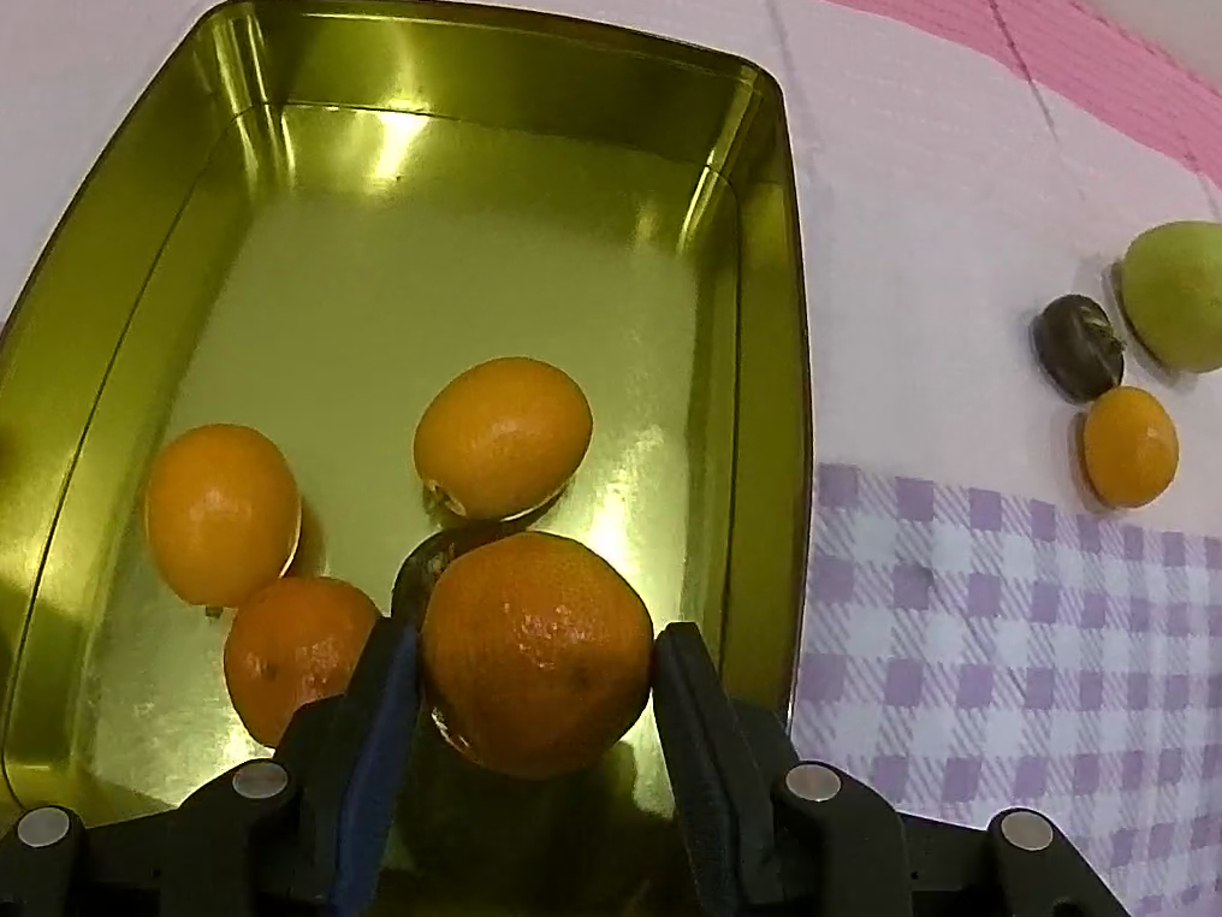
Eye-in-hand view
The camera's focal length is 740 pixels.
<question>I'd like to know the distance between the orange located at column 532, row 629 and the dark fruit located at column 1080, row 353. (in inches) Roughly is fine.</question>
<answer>Estimated: 8 inches.</answer>
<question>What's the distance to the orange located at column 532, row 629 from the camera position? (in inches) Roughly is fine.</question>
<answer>Roughly 4 inches.</answer>
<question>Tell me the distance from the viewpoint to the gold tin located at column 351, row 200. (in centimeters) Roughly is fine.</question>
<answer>The depth is 21 centimeters.</answer>
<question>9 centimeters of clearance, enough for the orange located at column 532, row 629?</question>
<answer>yes</answer>
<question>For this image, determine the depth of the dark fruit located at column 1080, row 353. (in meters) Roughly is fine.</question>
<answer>That's 0.20 meters.</answer>
